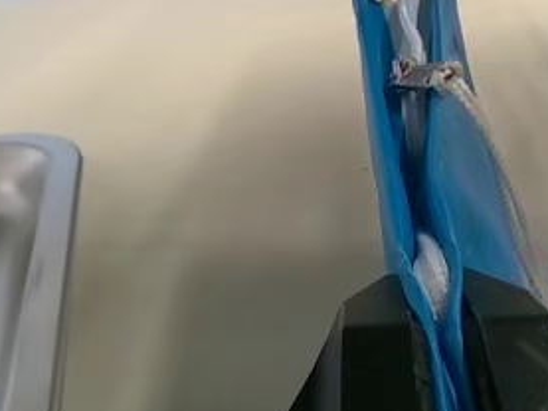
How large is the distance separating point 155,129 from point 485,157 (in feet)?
0.90

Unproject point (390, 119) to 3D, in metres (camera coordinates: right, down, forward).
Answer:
(0.020, -0.014, 0.128)

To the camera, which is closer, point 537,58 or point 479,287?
point 479,287

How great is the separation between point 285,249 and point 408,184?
0.14 meters

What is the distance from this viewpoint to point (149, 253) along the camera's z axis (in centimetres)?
26.8

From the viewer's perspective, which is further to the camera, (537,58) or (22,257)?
(537,58)

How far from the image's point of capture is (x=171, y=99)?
41.1 cm

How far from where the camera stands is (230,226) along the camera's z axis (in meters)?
0.28

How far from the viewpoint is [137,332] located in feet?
0.75

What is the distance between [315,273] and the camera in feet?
0.78

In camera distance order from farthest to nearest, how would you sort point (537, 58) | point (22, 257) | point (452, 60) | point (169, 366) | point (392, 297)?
point (537, 58) → point (22, 257) → point (169, 366) → point (452, 60) → point (392, 297)

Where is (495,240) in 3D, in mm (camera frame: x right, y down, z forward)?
(30, 5, 102)

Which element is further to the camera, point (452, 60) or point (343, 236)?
point (343, 236)

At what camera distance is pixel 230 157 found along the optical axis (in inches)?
13.01

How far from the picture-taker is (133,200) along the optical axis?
30.8 centimetres

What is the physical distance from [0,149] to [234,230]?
11.0cm

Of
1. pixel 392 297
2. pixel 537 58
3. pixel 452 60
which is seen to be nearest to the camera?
pixel 392 297

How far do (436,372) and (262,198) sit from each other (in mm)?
218

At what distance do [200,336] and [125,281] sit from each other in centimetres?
4.6

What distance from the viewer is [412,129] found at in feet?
0.41

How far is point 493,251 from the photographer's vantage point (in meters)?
0.10

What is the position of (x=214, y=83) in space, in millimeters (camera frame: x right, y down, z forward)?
(-31, -65, 423)

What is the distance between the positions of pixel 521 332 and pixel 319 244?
0.18m
